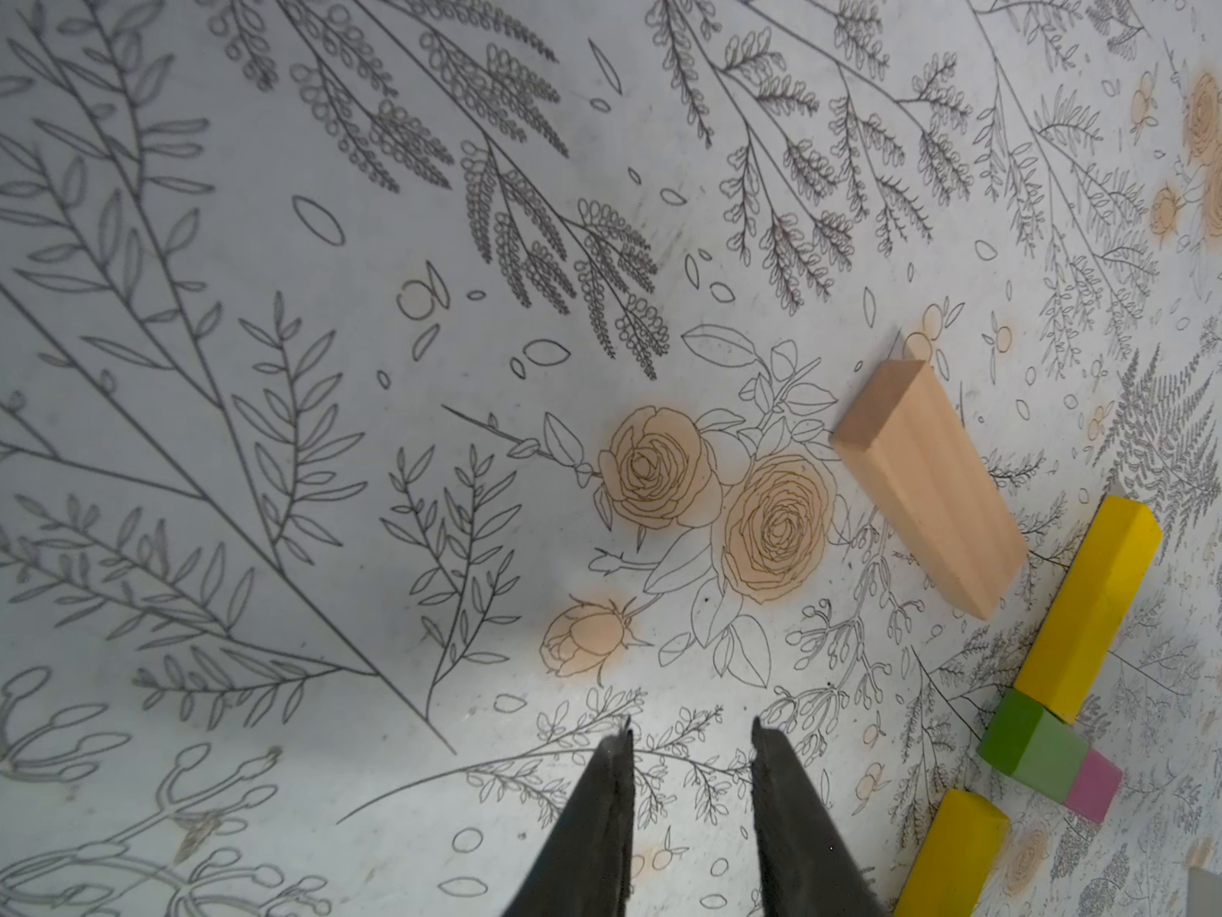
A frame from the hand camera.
How about the tan wood block at pixel (928,485), does it exceed 8cm across? (yes/no)
No.
how far away is the magenta block at pixel (1092,787) from the tan wood block at pixel (928,485)
Measure in cm.
Approx. 22.3cm.
I'm trying to tell which is farther from the camera, the magenta block at pixel (1092,787) or the tan wood block at pixel (928,485).
The magenta block.
